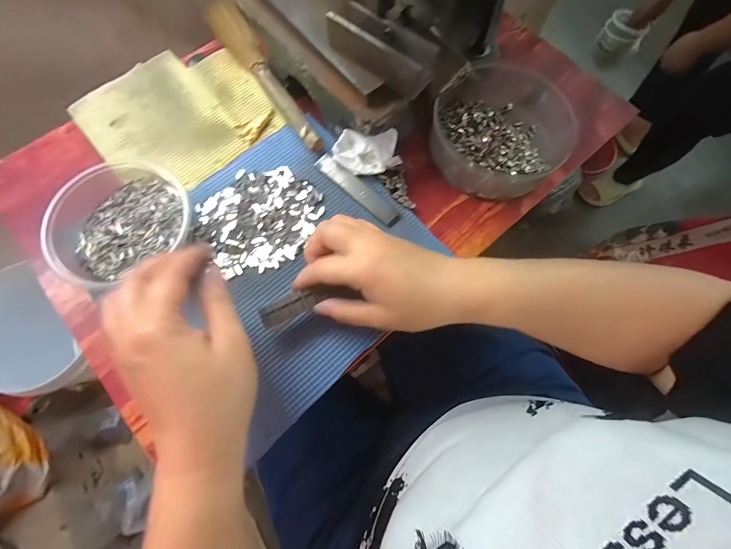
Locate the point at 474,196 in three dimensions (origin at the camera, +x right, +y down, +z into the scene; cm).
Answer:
(11.2, -8.0, 34.6)

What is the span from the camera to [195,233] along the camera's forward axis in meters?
0.317

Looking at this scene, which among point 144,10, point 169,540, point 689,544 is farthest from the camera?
point 144,10

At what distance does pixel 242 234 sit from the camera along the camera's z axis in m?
0.313

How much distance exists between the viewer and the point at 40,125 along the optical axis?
514 mm

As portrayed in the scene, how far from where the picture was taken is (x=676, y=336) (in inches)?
9.62

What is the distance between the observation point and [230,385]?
7.49 inches

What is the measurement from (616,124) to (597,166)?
1107mm

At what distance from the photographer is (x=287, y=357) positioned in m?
0.289

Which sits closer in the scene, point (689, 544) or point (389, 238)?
point (689, 544)

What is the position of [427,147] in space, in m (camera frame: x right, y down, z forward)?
(0.067, -0.137, 0.362)

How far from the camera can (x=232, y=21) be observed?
0.380 meters

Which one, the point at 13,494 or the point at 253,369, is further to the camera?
the point at 13,494

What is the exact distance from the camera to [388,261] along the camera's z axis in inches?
9.18

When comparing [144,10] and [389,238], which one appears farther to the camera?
[144,10]

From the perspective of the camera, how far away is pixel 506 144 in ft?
1.177

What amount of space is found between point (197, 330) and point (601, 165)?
151.6cm

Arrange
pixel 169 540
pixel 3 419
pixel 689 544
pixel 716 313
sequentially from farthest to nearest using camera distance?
pixel 3 419 → pixel 716 313 → pixel 169 540 → pixel 689 544

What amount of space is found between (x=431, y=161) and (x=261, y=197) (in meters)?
0.181

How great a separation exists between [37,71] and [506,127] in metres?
0.634

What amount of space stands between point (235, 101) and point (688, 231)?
107.0cm

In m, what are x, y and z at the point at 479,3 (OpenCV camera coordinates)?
(0.115, -0.272, 0.337)

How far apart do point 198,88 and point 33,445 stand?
789 mm
